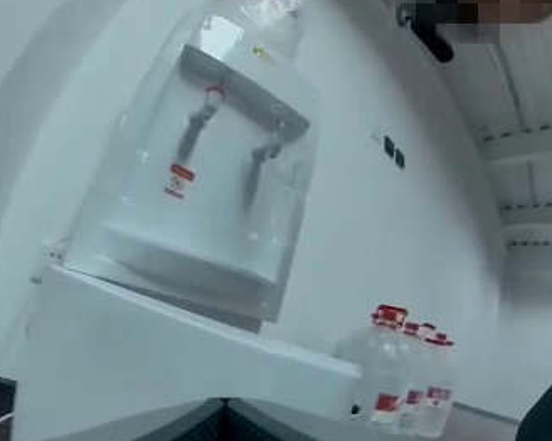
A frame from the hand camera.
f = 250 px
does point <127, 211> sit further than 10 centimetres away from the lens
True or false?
True.
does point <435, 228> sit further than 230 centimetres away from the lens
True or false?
False.
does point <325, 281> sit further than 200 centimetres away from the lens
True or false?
False.
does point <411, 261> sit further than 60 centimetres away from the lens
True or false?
True.
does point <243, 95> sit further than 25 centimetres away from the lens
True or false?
True.
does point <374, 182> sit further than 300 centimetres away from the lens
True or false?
False.
